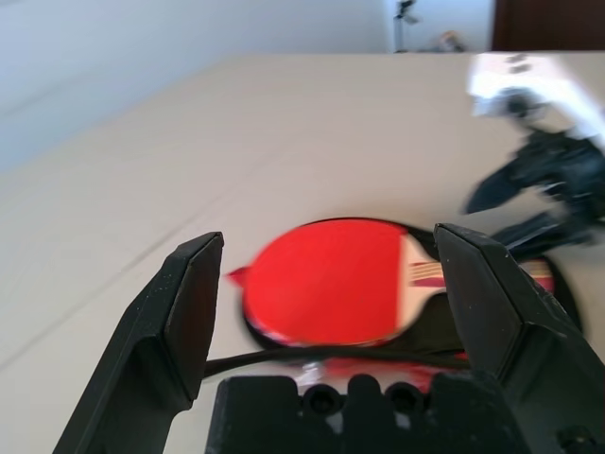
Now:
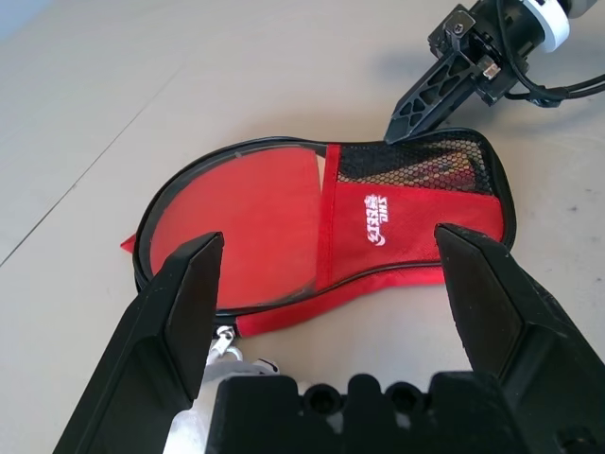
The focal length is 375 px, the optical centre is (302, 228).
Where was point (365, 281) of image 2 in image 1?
hidden
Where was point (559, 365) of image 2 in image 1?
on the gripper
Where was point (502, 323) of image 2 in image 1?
on the gripper
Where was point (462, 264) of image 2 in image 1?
on the gripper
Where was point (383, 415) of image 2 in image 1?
on the gripper
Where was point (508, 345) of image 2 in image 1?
on the gripper
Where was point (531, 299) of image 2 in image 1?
on the gripper
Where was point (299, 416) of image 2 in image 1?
on the gripper
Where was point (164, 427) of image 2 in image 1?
on the gripper
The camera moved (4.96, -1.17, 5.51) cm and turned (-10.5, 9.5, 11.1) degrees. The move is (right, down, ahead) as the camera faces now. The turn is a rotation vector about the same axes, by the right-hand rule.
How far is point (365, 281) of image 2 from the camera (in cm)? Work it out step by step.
Same point in image 1: hidden, so can't triangulate
Estimated depth ≈ 23.2 cm
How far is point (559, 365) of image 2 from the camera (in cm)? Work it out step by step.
Same point in image 1: it moves with the camera, so can't triangulate
Estimated depth ≈ 7.2 cm
